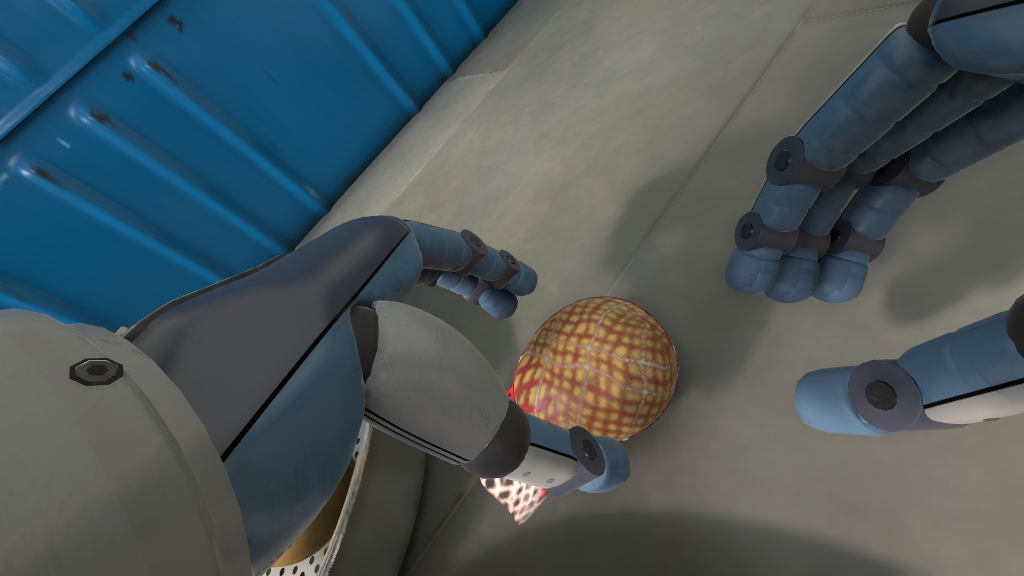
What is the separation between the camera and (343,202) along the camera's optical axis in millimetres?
530

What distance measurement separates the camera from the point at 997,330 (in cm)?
6.5

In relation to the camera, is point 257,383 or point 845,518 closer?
point 257,383

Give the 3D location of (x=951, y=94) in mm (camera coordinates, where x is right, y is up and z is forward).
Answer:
(97, 43, 90)

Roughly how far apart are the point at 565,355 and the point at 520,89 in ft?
1.188

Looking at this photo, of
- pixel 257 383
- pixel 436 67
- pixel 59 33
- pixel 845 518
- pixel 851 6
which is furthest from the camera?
pixel 436 67

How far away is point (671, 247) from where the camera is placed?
208 mm

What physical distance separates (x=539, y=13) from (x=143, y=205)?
1.686 ft

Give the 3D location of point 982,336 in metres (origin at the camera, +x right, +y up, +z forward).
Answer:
(0.077, -0.008, 0.067)

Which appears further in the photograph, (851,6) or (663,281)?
(851,6)

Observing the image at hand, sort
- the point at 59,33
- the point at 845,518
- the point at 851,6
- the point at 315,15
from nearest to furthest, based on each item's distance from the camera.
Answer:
the point at 845,518, the point at 851,6, the point at 59,33, the point at 315,15

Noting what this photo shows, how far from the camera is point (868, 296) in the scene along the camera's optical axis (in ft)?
0.488

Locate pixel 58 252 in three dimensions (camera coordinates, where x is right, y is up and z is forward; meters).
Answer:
(-0.451, 0.035, 0.405)

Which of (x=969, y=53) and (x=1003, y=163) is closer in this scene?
(x=969, y=53)

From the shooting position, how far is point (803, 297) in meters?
0.125

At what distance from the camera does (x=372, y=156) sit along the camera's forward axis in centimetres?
55.8

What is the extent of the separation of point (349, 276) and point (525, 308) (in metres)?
0.163

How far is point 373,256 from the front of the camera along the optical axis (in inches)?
3.72

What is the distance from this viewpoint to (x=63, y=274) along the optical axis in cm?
41.1

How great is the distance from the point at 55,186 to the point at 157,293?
0.429ft

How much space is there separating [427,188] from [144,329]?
14.53 inches

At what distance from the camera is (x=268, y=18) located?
44.8 centimetres

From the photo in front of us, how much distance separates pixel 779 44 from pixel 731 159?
0.097 meters
